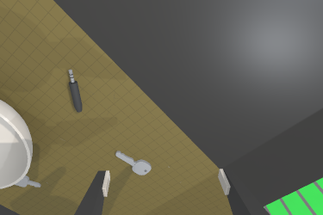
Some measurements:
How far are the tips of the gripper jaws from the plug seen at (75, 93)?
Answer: It measures 132 millimeters.
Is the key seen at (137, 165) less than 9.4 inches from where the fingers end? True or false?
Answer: True
